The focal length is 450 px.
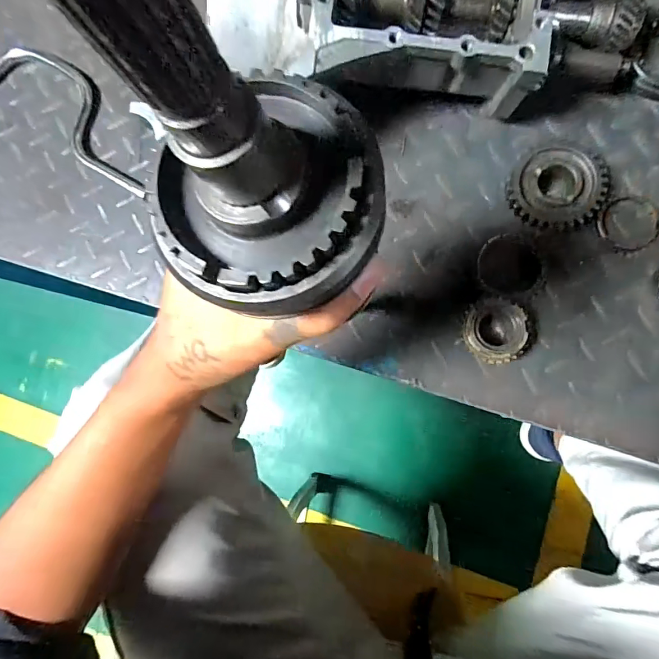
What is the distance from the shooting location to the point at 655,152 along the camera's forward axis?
0.40 metres

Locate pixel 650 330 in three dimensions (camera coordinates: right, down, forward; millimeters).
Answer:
(274, 1, 381)

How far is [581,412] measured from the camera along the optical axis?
1.249 feet

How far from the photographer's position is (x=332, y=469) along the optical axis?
1064 millimetres

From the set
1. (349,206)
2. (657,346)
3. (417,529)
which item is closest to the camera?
(349,206)

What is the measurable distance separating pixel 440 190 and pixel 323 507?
834 millimetres

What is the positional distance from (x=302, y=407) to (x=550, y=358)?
2.516ft

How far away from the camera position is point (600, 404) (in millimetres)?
382

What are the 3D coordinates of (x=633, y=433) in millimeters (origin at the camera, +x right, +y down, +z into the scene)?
(255, 87, 375)

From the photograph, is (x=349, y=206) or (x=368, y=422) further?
(x=368, y=422)

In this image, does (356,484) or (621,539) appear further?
(356,484)

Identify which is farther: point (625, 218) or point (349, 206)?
point (625, 218)

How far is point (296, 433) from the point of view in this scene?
1.09m

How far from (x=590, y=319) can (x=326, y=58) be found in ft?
1.00

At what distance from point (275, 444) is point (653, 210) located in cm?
89.5

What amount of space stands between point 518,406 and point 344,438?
72.4 centimetres

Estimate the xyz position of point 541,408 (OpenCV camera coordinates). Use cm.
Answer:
(18.1, 6.8, 38.2)

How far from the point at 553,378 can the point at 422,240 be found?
0.547 ft

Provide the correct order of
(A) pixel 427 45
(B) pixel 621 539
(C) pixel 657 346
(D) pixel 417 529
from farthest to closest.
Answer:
(D) pixel 417 529, (B) pixel 621 539, (C) pixel 657 346, (A) pixel 427 45

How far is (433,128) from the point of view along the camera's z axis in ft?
1.39

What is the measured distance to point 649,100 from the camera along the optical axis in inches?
15.79

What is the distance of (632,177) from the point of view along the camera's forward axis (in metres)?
0.40

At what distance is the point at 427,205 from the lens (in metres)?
0.42
